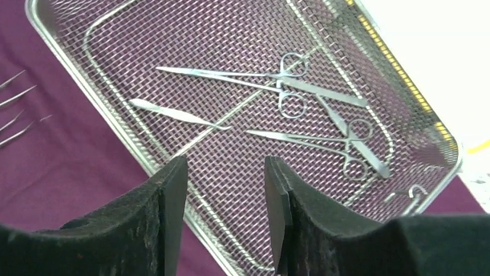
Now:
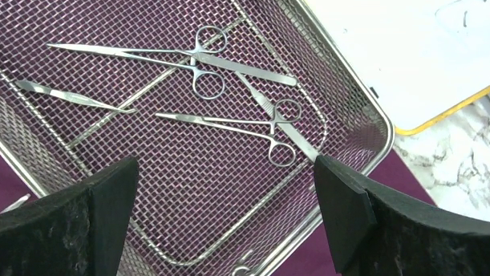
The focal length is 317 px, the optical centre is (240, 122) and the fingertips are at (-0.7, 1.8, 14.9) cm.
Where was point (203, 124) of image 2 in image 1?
[287, 140]
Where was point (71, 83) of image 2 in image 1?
[175, 101]
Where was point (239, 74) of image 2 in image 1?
[318, 96]
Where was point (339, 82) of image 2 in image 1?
[405, 104]
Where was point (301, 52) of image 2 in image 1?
[370, 77]
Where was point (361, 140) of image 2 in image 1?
[427, 157]
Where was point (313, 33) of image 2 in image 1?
[382, 59]
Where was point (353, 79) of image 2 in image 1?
[418, 101]
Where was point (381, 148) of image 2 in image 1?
[453, 165]
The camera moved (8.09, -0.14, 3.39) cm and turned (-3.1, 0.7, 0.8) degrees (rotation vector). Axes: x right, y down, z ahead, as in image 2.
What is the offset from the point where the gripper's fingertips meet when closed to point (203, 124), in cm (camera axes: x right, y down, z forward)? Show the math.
In image 1: (287, 140)
Lens distortion: small
Corrected for the turn = (287, 140) rotated by (3.1, -0.7, -0.8) degrees = (283, 122)
Parallax in x = 283 − 203 = 80 px
Pixels from centre = 283 − 240 = 43 px
Depth = (focal length × move right − pixels from centre × move ahead) / parallax = (317 × 8.09 − 43 × 3.39) / 80 = (2564.53 − 145.77) / 80 = 2418.76 / 80 = 30.2 cm
Right of the camera = (x − centre x) × depth / focal length = (203 − 240) × 30.2 / 317 = -3.5 cm
Down from the camera = (y − centre y) × depth / focal length = (124 − 122) × 30.2 / 317 = 0.2 cm
From the fingertips = (right, down, depth) − fingertips = (-3.5, 0.2, 30.2) − (-0.7, 1.8, 14.9) = (-2.8, -1.6, 15.3) cm
Is that point where the fingertips would close? no
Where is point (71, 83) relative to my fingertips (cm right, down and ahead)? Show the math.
In image 1: (175, 101)
Lens distortion: small
Corrected for the turn = (175, 101) rotated by (3.1, -0.7, -0.8) degrees = (170, 85)
Parallax in x = 170 − 71 = 99 px
Pixels from centre = 170 − 240 = -70 px
Depth = (focal length × move right − pixels from centre × move ahead) / parallax = (317 × 8.09 − (-70) × 3.39) / 99 = (2564.53 − (-237.3)) / 99 = 2801.83 / 99 = 28.3 cm
Right of the camera ≈ -15.2 cm
Down from the camera ≈ -3.6 cm
From the fingertips = (right, down, depth) − fingertips = (-15.2, -3.6, 28.3) − (-0.7, 1.8, 14.9) = (-14.5, -5.4, 13.4) cm
Is that point where the fingertips would close? no
